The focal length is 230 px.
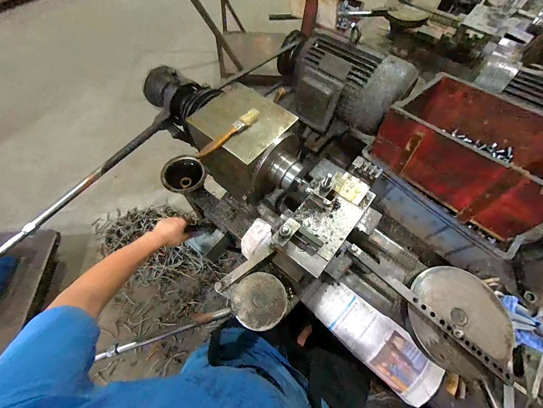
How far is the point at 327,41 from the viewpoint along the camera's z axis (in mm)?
630

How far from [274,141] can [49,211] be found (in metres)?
0.49

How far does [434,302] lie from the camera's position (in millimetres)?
458

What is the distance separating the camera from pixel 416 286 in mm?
475

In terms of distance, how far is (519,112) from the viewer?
55.9 cm

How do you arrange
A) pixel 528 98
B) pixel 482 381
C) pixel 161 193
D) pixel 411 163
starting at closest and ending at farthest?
1. pixel 482 381
2. pixel 411 163
3. pixel 528 98
4. pixel 161 193

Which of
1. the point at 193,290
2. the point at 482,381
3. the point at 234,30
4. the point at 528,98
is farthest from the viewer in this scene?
the point at 234,30

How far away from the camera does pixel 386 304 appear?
1.546 feet

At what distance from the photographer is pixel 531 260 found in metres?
0.61

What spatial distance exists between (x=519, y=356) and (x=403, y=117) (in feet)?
1.91

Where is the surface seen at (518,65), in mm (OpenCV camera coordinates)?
(669, -374, 632)

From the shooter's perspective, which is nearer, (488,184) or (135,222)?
(488,184)

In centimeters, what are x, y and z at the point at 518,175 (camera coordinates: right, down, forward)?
(43.7, -5.1, 41.2)

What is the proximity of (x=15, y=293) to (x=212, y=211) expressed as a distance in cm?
111.3

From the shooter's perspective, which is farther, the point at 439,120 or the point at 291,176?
the point at 439,120

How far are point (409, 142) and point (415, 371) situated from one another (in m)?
0.50

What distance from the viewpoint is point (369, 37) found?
121.3 cm

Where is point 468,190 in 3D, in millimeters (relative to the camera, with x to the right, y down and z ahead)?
(417, -29, 495)

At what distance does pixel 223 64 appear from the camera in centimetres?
176.1

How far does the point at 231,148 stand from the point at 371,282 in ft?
1.36

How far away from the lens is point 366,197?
56.3 cm

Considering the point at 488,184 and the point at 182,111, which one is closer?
the point at 488,184

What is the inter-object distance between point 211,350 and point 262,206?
0.36 meters
